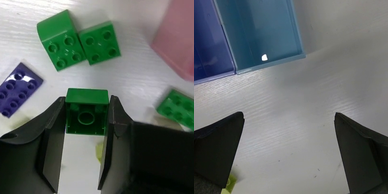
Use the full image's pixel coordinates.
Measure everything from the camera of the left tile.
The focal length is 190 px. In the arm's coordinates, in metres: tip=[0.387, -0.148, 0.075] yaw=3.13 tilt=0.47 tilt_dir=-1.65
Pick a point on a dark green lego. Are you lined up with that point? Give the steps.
Dark green lego: pixel (86, 118)
Where the gripper would land: (77, 102)
Error right in the image ≈ 0.006 m
Error up in the image ≈ -0.007 m
Image right, in the arm's axes = (cos(yaw), sin(yaw)) = (cos(3.13), sin(3.13)) = (-1.000, 0.012)
Image up, in the arm's axes = (-sin(yaw), cos(yaw)) = (-0.012, -1.000)
Move = error right × image right + error up × image up = 0.006 × (-1.000, 0.012) + (-0.007) × (-0.012, -1.000) = (-0.006, 0.007) m
Goal = tip + move = (0.387, -0.148) + (-0.006, 0.007) = (0.381, -0.141) m
Length of the move = √((-0.006)² + 0.007²) = 0.009 m
Lined up (within 0.02 m)? 0.009 < 0.02, so yes
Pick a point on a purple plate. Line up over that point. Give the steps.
Purple plate: pixel (14, 90)
Where the gripper would land: (77, 102)
Error right in the image ≈ -0.068 m
Error up in the image ≈ -0.014 m, after correcting for the viewing angle (in raw pixels, the point is above the landing spot)
Image right, in the arm's axes = (cos(yaw), sin(yaw)) = (cos(3.13), sin(3.13)) = (-1.000, 0.012)
Image up, in the arm's axes = (-sin(yaw), cos(yaw)) = (-0.012, -1.000)
Move = error right × image right + error up × image up = -0.068 × (-1.000, 0.012) + (-0.014) × (-0.012, -1.000) = (0.068, 0.013) m
Goal = tip + move = (0.387, -0.148) + (0.068, 0.013) = (0.455, -0.135) m
Length of the move = √(0.068² + 0.013²) = 0.069 m
Lined up before moving (within 0.02 m)? 0.069 ≥ 0.02, so no
